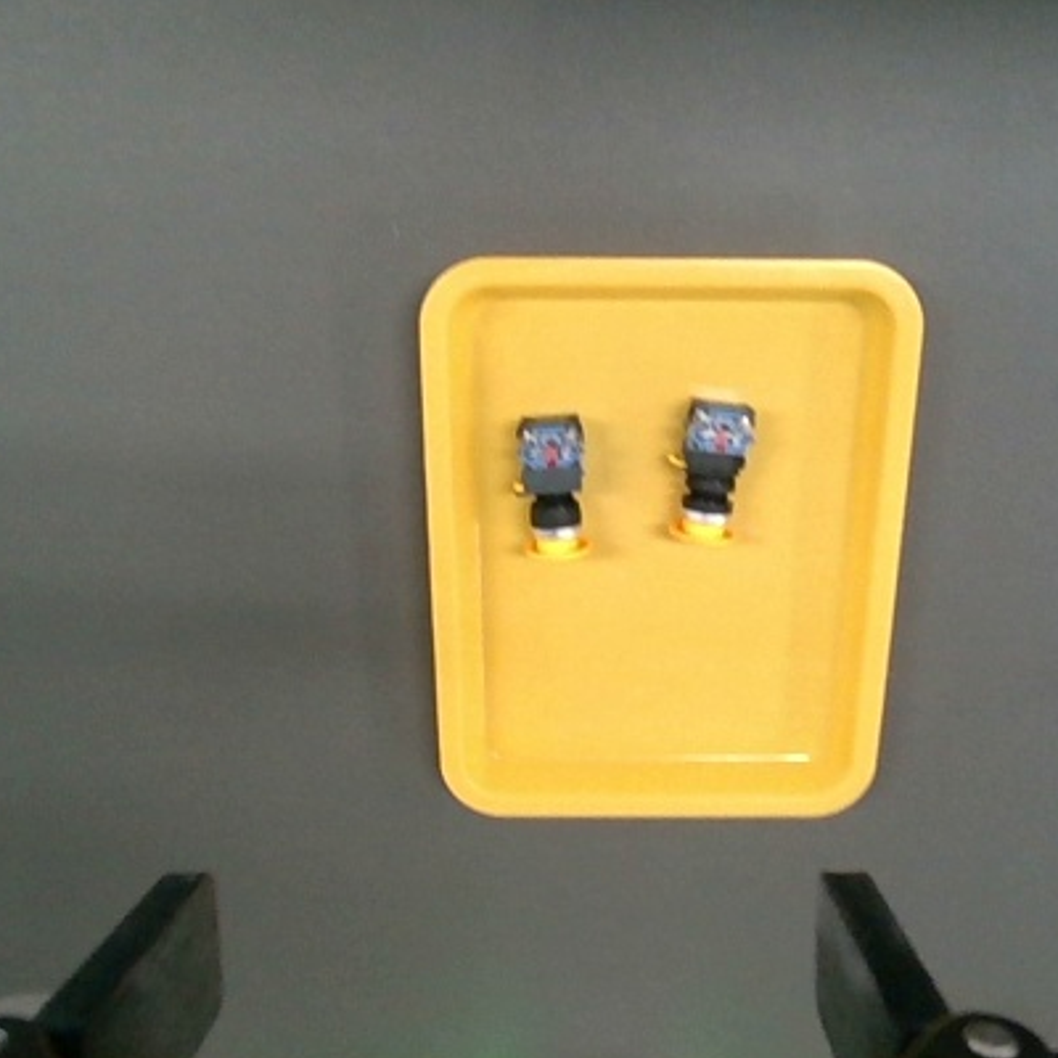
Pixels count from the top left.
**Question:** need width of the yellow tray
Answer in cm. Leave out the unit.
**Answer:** 26.5

